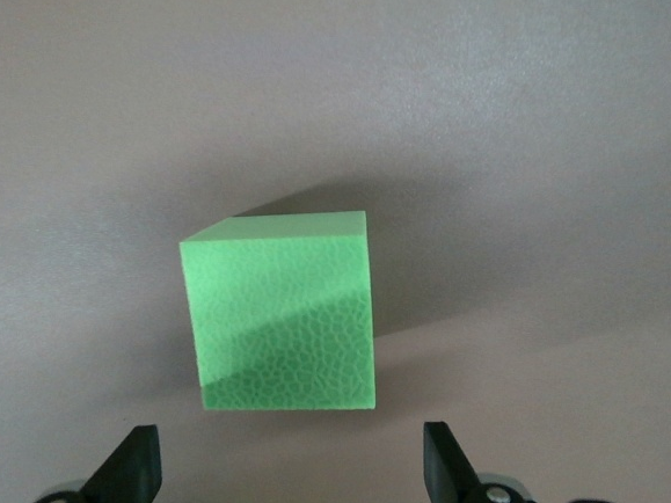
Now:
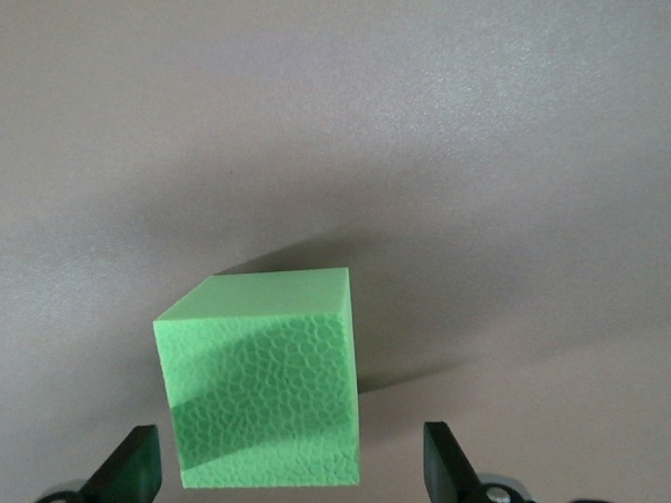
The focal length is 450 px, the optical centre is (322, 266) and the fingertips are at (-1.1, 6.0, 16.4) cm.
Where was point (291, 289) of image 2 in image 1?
[310, 223]
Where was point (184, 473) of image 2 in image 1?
[205, 396]
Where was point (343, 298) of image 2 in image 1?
[362, 228]
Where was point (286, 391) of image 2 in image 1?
[306, 313]
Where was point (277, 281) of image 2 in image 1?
[296, 219]
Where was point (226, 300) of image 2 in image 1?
[249, 230]
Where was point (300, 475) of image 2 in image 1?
[319, 398]
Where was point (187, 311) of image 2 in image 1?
[212, 236]
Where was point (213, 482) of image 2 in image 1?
[234, 404]
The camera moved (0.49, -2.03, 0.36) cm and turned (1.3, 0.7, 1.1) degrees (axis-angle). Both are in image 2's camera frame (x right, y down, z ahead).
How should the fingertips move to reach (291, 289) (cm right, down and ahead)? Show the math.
Match in image 1: (310, 223)
Lens distortion: small
Corrected for the turn = (310, 223) rotated by (-1.3, -0.7, -1.1) degrees = (304, 234)
Parallax in y = 234 − 289 = -55 px
Pixels from centre = 234 − 266 = -32 px
Depth = (focal length × move down − pixels from centre × move ahead) ÷ parallax = (450 × (-2.03) − (-32) × 0.36) ÷ (-55) = (-913.5 − (-11.52)) ÷ (-55) = -901.98 ÷ (-55) = 16.4 cm
Right of the camera = (x − centre x) × depth ÷ focal length = (291 − 322) × 16.4 ÷ 450 = -1.1 cm
Down from the camera = (y − centre y) × depth ÷ focal length = (289 − 266) × 16.4 ÷ 450 = 0.8 cm
Offset = (right, down, depth) − fingertips = (-1.1, 0.8, 16.4) − (-1.1, 6.0, 16.4) = (0.0, -5.2, 0.0) cm
Is that point where the fingertips would close? no
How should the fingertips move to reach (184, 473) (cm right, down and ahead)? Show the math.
Match in image 1: (205, 396)
Lens distortion: small
Corrected for the turn = (205, 396) rotated by (-1.3, -0.7, -1.1) degrees = (201, 410)
Parallax in y = 410 − 473 = -63 px
Pixels from centre = 410 − 266 = 144 px
Depth = (focal length × move down − pixels from centre × move ahead) ÷ parallax = (450 × (-2.03) − 144 × 0.36) ÷ (-63) = (-913.5 − 51.84) ÷ (-63) = -965.34 ÷ (-63) = 15.3 cm
Right of the camera = (x − centre x) × depth ÷ focal length = (184 − 322) × 15.3 ÷ 450 = -4.7 cm
Down from the camera = (y − centre y) × depth ÷ focal length = (473 − 266) × 15.3 ÷ 450 = 7.0 cm
Offset = (right, down, depth) − fingertips = (-4.7, 7.0, 15.3) − (-1.1, 6.0, 16.4) = (-3.6, 1.0, -1.1) cm
Is that point where the fingertips would close? maybe
